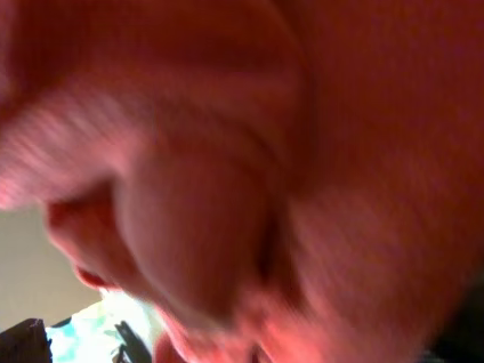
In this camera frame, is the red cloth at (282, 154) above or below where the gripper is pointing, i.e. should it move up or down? up
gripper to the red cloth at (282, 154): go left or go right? right
